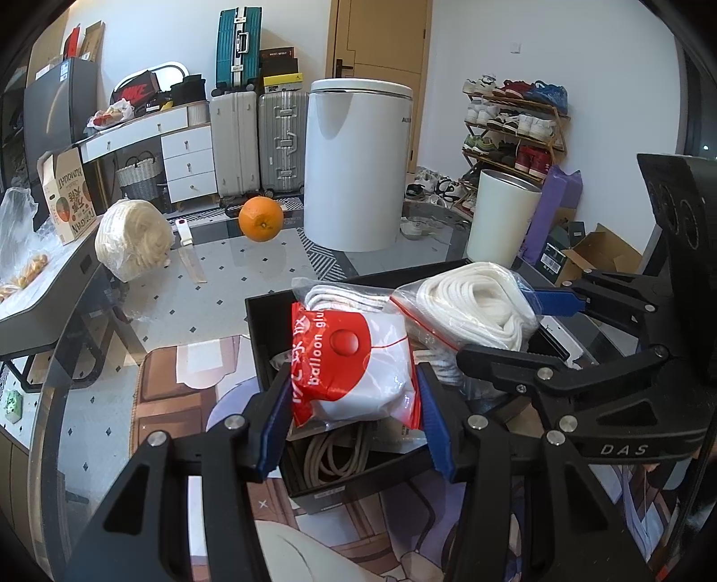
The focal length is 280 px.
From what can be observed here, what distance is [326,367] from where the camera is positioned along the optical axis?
10.3 cm

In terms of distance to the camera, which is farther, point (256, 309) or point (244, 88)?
point (244, 88)

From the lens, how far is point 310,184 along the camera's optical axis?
13.36 inches

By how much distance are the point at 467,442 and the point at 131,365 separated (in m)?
0.271

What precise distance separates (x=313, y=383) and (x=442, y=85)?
261.8 cm

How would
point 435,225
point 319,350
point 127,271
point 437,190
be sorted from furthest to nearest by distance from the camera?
1. point 437,190
2. point 435,225
3. point 127,271
4. point 319,350

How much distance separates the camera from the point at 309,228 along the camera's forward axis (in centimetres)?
37.6

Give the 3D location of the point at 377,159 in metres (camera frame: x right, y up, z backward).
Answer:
(0.024, 0.164, -0.297)

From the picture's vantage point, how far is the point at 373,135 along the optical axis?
27.5 cm

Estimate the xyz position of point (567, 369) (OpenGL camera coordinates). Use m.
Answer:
(0.089, -0.030, -0.089)

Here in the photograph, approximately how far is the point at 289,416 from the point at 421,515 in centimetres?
11.4

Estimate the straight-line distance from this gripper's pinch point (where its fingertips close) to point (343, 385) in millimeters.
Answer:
30

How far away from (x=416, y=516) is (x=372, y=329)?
0.404ft

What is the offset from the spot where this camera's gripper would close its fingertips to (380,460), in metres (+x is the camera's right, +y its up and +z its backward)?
(0.015, -0.068, -0.022)

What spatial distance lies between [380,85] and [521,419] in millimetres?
353

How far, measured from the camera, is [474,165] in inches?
64.72

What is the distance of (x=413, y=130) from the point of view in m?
2.211

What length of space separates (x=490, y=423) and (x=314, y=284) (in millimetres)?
120

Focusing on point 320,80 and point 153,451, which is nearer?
point 153,451

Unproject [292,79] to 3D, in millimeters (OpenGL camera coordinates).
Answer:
(-420, 1414, -1328)

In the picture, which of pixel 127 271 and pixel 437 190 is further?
pixel 437 190

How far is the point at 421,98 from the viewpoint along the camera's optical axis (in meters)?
2.010

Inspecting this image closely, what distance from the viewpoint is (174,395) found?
17.3 centimetres

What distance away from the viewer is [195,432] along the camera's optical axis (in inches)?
6.06

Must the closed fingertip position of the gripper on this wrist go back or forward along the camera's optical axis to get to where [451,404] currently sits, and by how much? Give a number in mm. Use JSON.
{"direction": "back", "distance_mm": 44}

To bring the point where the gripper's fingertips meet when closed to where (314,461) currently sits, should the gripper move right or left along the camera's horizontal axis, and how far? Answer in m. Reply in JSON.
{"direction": "left", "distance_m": 0.023}

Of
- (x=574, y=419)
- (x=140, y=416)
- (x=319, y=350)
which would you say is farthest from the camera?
(x=140, y=416)
